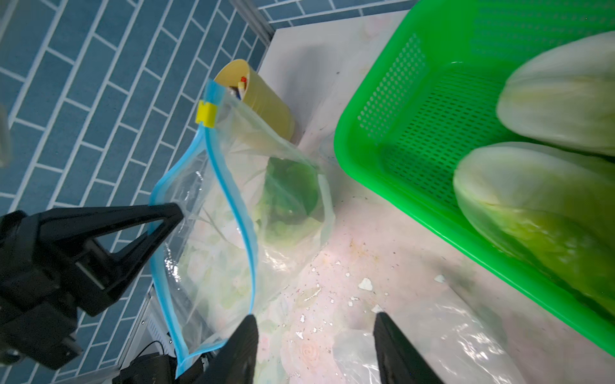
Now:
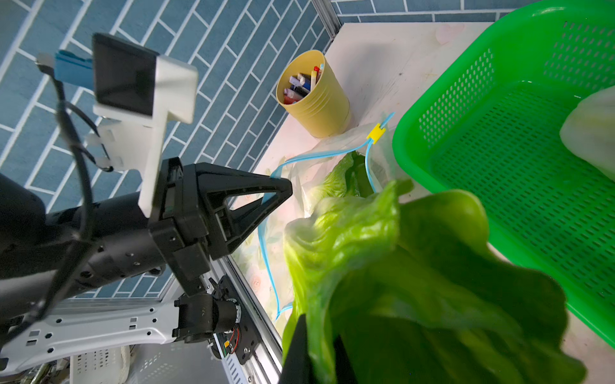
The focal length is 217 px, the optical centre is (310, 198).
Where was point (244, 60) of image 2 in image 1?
[171, 81]
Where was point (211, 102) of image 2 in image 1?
[139, 133]
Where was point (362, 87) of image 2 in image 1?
[303, 92]
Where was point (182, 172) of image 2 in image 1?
moved
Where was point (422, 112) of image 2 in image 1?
[360, 109]
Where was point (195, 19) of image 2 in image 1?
[97, 42]
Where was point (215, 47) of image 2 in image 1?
[131, 71]
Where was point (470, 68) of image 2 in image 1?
[399, 55]
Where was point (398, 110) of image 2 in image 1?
[342, 110]
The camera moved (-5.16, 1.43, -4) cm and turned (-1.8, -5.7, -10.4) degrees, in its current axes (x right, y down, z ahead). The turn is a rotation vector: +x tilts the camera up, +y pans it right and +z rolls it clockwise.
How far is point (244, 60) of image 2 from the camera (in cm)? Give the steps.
In image 1: (171, 81)
Lens distortion: small, but non-square pixels can throw off triangulation
Depth by eye ≈ 57.8 cm
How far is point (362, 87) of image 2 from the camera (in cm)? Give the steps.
In image 1: (303, 92)
Lens distortion: small, but non-square pixels can throw off triangulation
Depth by eye ≈ 52.9 cm
